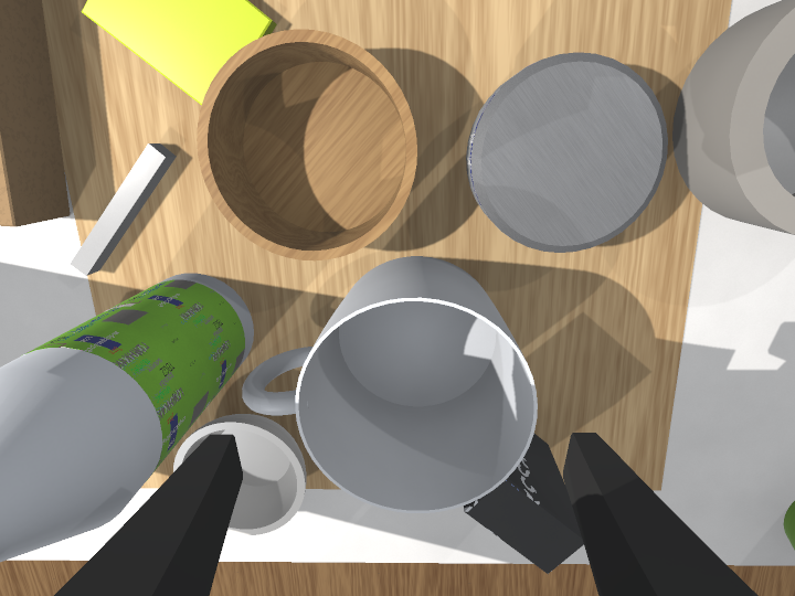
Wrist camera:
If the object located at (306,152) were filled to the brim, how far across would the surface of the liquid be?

9 centimeters

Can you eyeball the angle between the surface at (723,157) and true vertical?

0 deg

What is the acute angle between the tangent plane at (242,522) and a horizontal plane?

81 deg

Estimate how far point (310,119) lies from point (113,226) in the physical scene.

12 centimeters

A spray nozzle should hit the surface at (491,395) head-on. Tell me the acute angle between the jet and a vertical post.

87 deg

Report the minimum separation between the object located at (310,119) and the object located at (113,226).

3 centimeters

